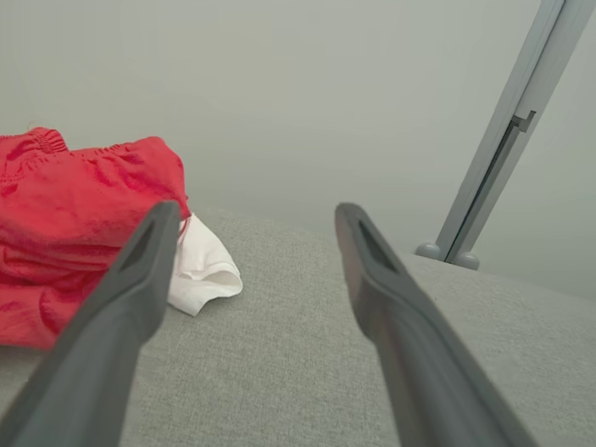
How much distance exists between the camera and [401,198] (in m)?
0.729

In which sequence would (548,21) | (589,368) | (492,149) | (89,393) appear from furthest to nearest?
1. (492,149)
2. (548,21)
3. (589,368)
4. (89,393)

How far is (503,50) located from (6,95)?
840 mm

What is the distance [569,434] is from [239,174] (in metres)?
0.576

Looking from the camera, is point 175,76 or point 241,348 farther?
point 175,76

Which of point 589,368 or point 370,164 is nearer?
point 589,368

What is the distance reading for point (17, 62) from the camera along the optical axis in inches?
26.50

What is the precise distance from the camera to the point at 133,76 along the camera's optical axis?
0.669 metres

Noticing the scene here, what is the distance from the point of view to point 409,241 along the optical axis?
0.766 meters

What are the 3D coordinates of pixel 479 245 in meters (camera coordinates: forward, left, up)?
(0.759, -0.320, -0.039)

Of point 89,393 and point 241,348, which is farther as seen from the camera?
point 241,348

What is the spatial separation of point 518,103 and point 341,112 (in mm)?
270

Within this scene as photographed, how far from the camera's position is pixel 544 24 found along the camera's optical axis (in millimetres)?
586

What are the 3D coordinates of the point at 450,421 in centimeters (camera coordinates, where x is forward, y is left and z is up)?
(6.1, -2.1, -2.8)

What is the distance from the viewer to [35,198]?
0.217 metres

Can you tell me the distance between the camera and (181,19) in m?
0.620

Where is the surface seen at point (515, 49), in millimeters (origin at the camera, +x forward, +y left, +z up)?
(604, -318, 254)

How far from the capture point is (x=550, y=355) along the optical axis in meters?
0.354

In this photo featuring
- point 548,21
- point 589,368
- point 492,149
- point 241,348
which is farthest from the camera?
point 492,149

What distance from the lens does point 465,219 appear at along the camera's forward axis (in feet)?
2.455

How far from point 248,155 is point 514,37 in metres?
0.444

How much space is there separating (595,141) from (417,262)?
1.361 feet

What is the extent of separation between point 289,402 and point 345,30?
53.6cm
